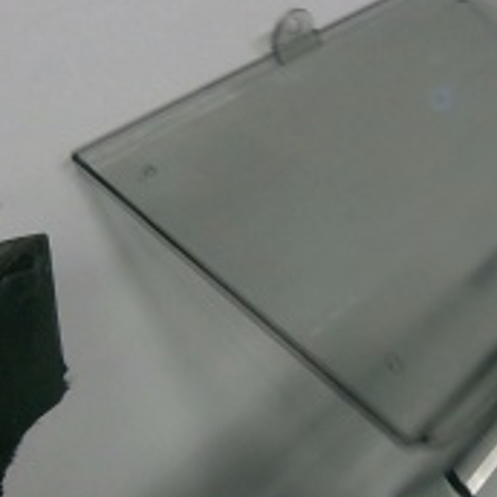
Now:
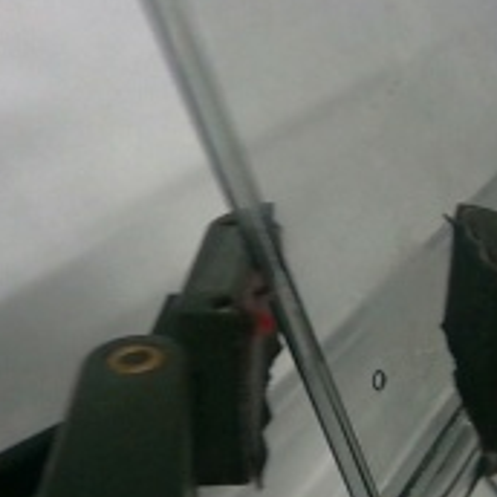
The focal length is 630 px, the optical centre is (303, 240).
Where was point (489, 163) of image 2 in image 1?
out of view
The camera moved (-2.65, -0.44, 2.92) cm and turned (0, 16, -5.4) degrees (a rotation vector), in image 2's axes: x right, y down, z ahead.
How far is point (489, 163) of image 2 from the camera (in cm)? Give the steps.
Same point in image 1: out of view, so can't triangulate
Depth by eye ~ 23.1 cm
